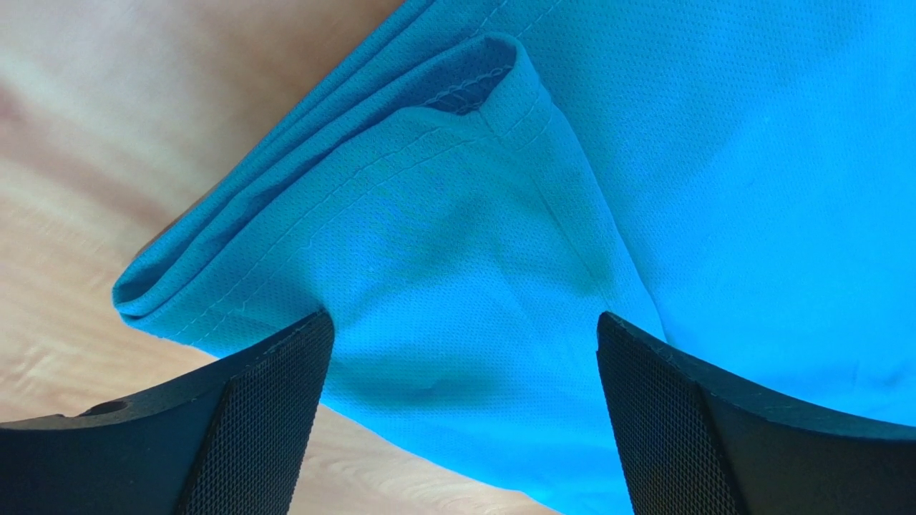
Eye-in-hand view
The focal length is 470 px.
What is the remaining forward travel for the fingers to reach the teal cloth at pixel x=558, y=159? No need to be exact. 2 cm
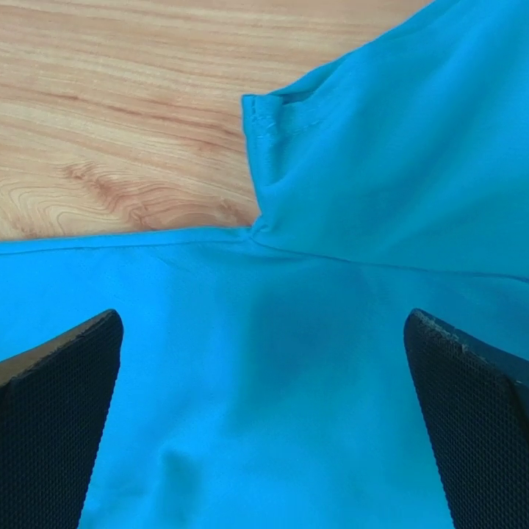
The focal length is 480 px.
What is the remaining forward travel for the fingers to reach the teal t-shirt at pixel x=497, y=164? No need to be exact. 5 cm
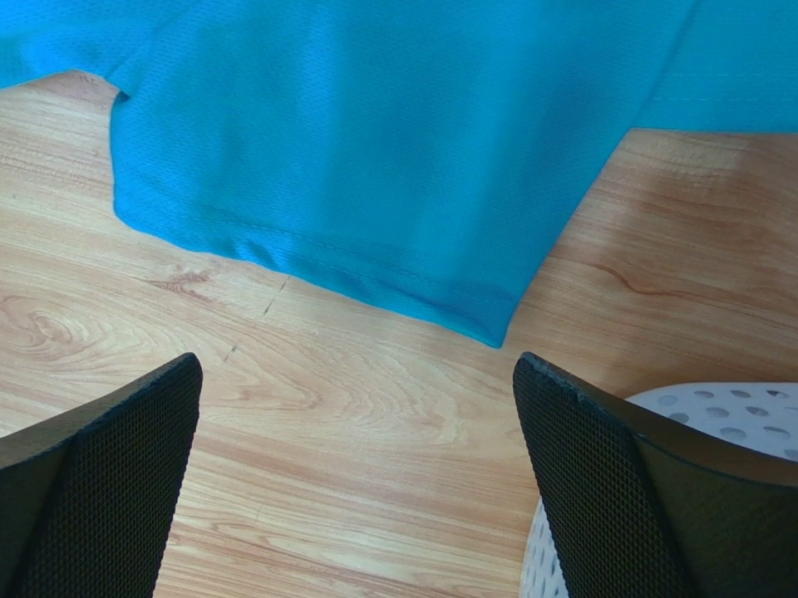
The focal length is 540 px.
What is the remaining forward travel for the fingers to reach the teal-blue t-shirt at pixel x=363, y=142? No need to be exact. 6 cm
